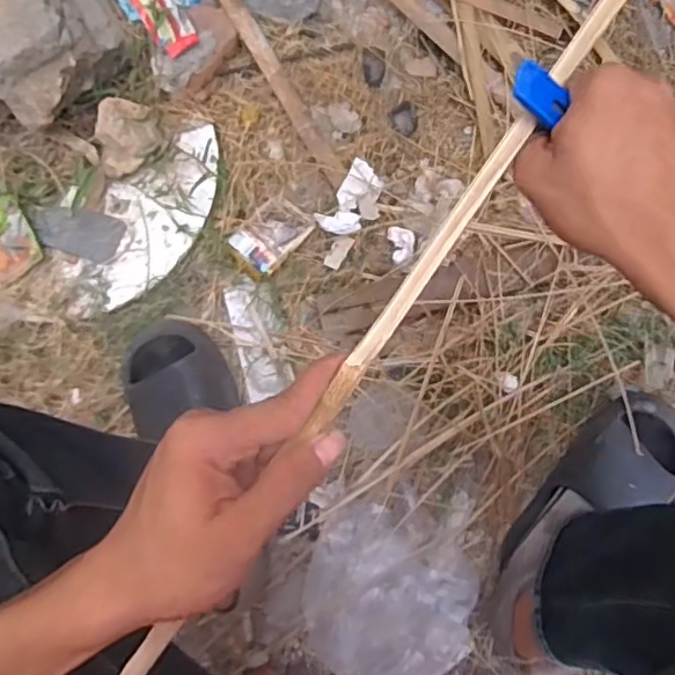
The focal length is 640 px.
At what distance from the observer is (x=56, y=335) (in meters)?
0.842

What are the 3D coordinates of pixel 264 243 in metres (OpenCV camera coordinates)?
(-0.086, -0.127, 0.831)

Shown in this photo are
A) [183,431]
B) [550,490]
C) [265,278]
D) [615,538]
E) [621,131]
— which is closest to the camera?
[621,131]

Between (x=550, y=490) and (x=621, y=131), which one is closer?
(x=621, y=131)

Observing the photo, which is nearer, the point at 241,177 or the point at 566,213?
the point at 566,213

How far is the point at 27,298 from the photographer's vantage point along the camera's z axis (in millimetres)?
852

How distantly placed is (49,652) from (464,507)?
0.545 metres

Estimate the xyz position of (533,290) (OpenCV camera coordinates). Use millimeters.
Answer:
(241, -62, 756)

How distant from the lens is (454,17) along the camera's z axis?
791 mm

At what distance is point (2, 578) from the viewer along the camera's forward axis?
1.364 ft

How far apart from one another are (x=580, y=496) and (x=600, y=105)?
52.5cm

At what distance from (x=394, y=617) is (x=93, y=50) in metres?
0.742

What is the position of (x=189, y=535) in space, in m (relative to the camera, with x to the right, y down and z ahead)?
(-0.062, 0.084, 0.313)

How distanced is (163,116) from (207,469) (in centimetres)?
63.8

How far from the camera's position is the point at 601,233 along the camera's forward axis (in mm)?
289

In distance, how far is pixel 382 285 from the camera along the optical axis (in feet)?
2.655

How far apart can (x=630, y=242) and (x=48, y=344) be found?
742 millimetres

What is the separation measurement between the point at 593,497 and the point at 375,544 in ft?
0.822

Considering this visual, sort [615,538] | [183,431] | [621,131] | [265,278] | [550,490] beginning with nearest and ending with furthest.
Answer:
1. [621,131]
2. [183,431]
3. [615,538]
4. [550,490]
5. [265,278]

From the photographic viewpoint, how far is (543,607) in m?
0.644

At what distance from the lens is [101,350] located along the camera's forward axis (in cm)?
85.7

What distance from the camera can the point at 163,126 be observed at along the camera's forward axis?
832mm

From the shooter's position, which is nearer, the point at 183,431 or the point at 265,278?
the point at 183,431
